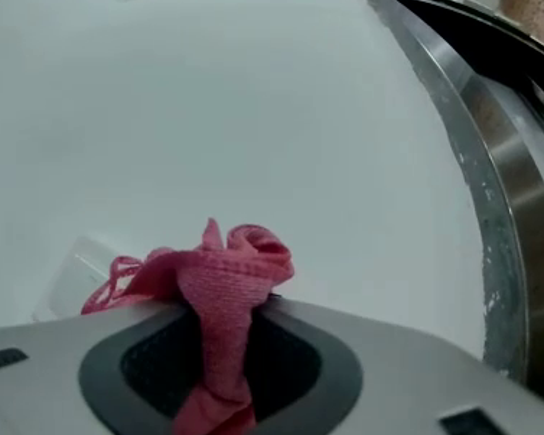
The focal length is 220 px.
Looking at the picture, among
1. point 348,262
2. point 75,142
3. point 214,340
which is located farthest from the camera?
point 75,142

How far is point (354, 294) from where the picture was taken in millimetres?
127

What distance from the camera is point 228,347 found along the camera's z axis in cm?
9.0

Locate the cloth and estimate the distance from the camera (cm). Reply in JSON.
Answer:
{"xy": [221, 309], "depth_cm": 8.7}

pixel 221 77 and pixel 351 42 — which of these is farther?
pixel 351 42

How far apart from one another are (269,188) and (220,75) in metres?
0.192

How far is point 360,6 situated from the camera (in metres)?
0.483

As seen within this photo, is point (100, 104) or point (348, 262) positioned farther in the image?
point (100, 104)

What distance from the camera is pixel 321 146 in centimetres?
17.9

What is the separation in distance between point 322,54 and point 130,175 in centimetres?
31.4

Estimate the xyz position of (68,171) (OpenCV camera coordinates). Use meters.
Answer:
(-0.211, -0.042, 0.162)

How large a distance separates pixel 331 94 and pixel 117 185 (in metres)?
0.237

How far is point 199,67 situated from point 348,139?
237mm

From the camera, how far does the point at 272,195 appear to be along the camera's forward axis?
0.512 ft

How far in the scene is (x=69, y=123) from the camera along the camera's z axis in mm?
202

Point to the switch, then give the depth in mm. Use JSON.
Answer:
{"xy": [75, 270], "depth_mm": 114}

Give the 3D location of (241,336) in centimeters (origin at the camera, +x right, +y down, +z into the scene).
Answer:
(-1.2, 5.2, 9.2)

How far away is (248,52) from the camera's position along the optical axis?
10.91 inches

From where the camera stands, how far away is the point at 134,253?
12.9 centimetres
